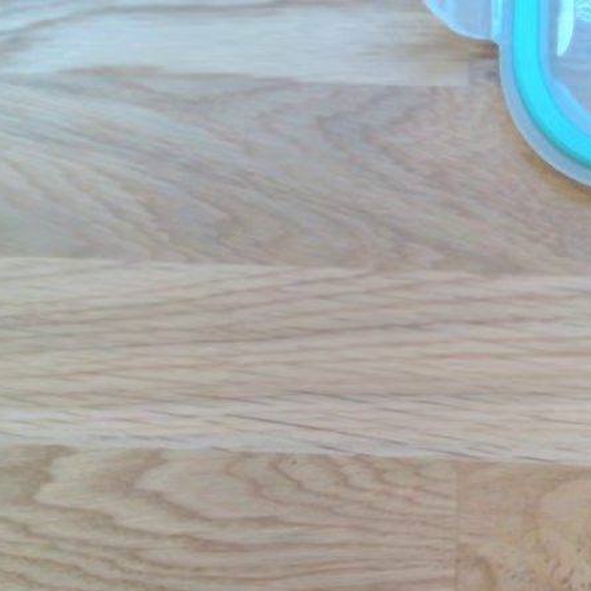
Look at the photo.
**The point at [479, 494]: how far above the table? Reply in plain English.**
The point at [479, 494] is 0.0 cm above the table.

